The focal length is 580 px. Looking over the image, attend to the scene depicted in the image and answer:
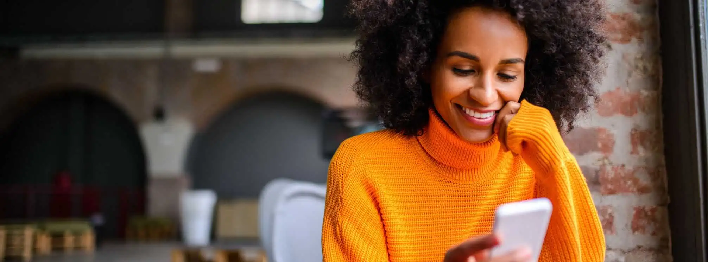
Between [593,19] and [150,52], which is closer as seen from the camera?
[593,19]

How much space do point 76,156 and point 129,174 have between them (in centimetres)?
105

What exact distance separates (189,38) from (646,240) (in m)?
9.37

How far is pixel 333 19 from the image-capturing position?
977 centimetres

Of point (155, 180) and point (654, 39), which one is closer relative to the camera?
point (654, 39)

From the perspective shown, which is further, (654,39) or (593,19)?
(654,39)

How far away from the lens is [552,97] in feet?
3.58

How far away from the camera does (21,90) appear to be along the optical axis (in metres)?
10.1

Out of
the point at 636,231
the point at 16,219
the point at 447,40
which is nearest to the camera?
the point at 447,40

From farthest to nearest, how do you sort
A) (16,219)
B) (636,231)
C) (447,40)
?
(16,219)
(636,231)
(447,40)

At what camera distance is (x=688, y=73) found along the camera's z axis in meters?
1.30

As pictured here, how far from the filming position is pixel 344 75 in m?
9.65

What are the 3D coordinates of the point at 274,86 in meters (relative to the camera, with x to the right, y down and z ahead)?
(-1.36, -0.77, 9.90)

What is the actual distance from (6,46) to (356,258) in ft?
36.0

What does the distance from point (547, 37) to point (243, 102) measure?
10028 millimetres

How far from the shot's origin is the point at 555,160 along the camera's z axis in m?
0.89

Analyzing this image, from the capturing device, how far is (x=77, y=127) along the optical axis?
1062cm

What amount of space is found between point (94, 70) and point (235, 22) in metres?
2.61

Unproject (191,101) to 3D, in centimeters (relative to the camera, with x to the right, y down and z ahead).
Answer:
(-282, -51, 1002)

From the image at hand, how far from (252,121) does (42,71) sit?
12.3ft

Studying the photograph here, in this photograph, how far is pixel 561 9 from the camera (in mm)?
1019

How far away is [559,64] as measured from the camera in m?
1.08

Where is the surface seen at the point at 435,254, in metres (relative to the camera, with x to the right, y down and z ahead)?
(0.15, 0.22, 1.03)
